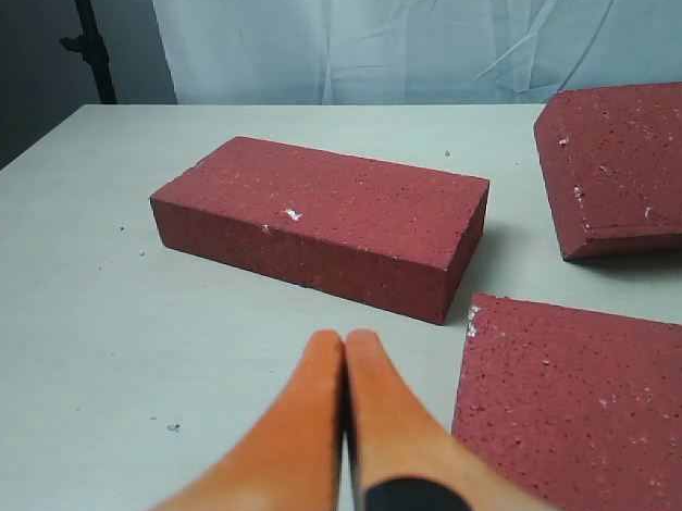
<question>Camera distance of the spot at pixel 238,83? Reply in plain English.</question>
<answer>71cm.</answer>
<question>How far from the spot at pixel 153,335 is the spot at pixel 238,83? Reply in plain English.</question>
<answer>Roughly 45cm in a straight line.</answer>
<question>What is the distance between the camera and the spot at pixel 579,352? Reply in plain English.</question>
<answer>The spot at pixel 579,352 sits about 27cm away.</answer>
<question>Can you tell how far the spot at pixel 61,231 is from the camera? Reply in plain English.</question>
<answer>Maybe 47cm.</answer>
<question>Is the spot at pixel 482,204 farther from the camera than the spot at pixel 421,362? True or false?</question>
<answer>True</answer>
